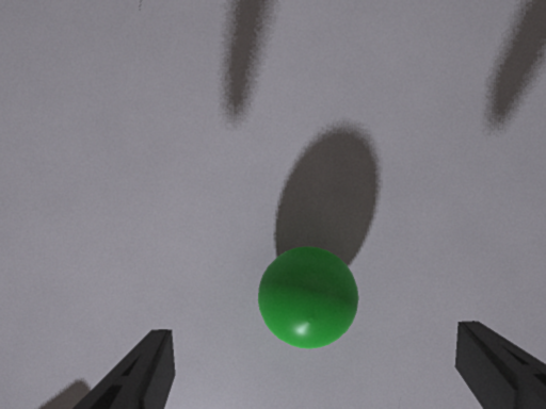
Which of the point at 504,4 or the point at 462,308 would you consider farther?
the point at 462,308

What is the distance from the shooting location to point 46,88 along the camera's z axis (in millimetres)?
146

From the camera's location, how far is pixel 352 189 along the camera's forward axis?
0.151m

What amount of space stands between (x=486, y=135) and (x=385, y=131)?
30 mm

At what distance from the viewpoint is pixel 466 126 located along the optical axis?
5.72 inches

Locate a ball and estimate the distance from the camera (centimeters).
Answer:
(308, 297), 12.9 centimeters

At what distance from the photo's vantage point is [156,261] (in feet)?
0.520

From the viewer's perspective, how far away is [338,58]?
14.1cm

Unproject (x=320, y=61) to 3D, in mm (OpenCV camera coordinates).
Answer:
(14, -42, 142)

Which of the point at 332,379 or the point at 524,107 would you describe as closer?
the point at 524,107

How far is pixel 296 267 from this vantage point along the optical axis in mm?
134

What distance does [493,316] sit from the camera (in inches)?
6.31

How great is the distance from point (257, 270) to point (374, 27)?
0.082 metres

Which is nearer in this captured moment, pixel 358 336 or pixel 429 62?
pixel 429 62

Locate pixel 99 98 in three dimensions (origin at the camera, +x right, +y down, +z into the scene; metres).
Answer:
(-0.052, -0.032, 0.146)

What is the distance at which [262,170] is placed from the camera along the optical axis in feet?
0.492

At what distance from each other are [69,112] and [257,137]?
0.188 ft

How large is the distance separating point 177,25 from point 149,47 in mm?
10
